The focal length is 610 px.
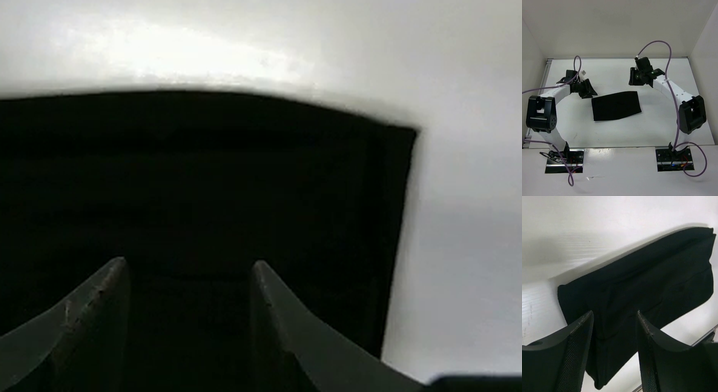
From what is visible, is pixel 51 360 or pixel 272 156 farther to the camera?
pixel 272 156

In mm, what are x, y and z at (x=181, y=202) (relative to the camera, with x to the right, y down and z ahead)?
(-39, 3, 295)

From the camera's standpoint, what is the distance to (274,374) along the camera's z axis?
0.096 metres

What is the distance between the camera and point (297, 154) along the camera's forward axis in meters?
0.284

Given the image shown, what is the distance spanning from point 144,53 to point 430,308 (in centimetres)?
18.3

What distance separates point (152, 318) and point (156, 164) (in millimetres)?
81

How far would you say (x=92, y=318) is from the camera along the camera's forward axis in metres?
0.106

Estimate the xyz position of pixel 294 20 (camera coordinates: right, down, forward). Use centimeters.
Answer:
(1.5, -8.0, 27.6)

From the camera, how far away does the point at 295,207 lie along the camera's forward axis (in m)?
0.287

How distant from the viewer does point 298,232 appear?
0.289m

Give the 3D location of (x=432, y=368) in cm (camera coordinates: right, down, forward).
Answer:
(8.0, 8.1, 29.1)

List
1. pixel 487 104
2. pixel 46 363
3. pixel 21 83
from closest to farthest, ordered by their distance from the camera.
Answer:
pixel 46 363
pixel 487 104
pixel 21 83

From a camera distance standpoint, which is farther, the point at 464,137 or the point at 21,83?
the point at 21,83

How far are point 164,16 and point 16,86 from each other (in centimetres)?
9.2

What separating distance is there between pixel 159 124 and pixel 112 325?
0.581ft

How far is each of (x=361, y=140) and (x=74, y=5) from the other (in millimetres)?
158

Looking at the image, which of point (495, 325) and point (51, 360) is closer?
point (51, 360)

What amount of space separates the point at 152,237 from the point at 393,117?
5.10 inches

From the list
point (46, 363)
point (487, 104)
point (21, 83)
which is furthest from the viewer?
point (21, 83)

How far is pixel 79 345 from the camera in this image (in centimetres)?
9.6

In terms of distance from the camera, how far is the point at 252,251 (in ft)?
0.963

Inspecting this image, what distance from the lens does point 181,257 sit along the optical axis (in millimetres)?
301

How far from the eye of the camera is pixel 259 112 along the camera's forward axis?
0.284 metres
